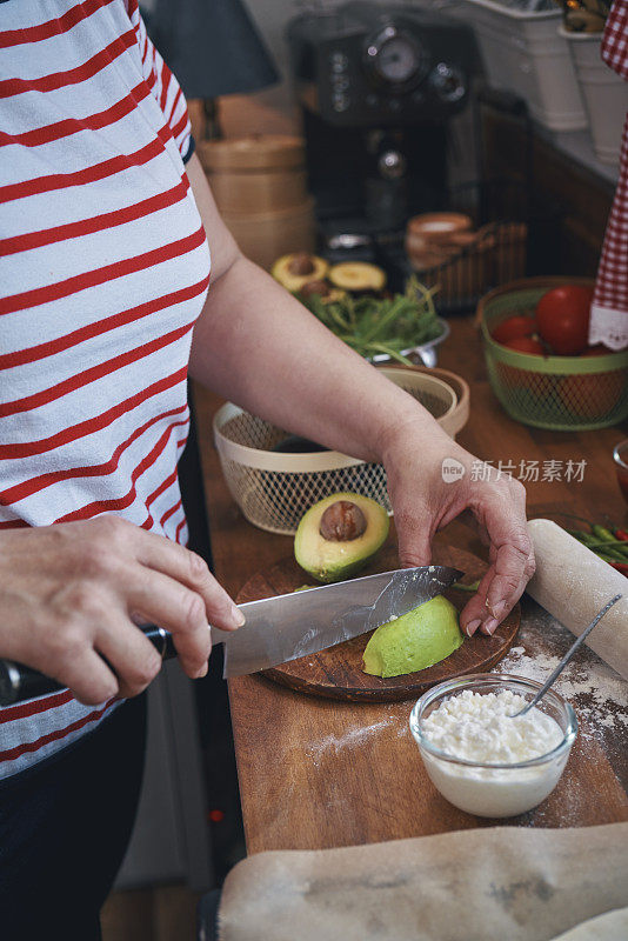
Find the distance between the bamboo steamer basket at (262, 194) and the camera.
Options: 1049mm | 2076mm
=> 2076mm
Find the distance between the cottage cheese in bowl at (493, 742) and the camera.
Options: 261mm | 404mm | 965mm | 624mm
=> 965mm
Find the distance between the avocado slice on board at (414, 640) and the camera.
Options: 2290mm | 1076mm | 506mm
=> 1076mm
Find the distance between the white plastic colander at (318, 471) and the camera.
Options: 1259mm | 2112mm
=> 1259mm
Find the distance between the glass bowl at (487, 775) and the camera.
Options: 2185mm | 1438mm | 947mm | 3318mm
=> 947mm
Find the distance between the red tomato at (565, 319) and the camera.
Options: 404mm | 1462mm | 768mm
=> 1462mm
